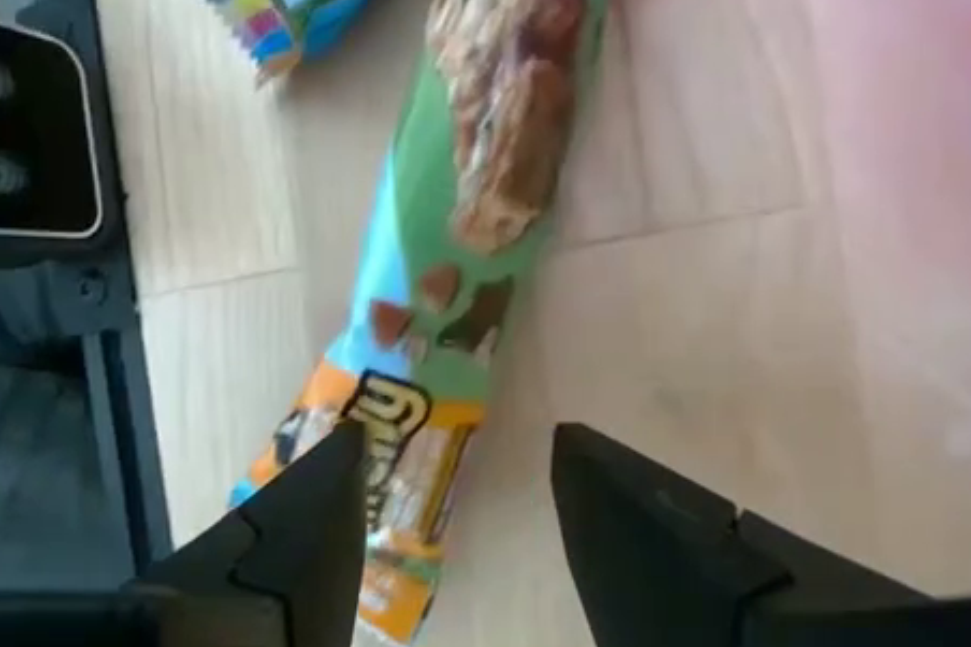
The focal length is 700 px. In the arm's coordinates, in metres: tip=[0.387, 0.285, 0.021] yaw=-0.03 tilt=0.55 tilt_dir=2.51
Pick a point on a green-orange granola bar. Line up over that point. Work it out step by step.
Green-orange granola bar: pixel (447, 263)
Spot straight below the gripper: (476, 441)
Offset right in the image ≈ -0.002 m
Offset up in the image ≈ 0.029 m
Image right, in the arm's axes = (cos(yaw), sin(yaw)) = (cos(-0.03), sin(-0.03)) = (1.000, -0.030)
Image up, in the arm's axes = (-sin(yaw), cos(yaw)) = (0.030, 1.000)
Move = offset right × image right + offset up × image up = -0.002 × (1.000, -0.030) + 0.029 × (0.030, 1.000) = (-0.001, 0.029) m
New position = tip + move = (0.387, 0.285) + (-0.001, 0.029) = (0.386, 0.314) m
Length of the move = √((-0.001)² + 0.029²) = 0.029 m
Lined up to begin with (within 0.02 m)? 0.029 ≥ 0.02, so no
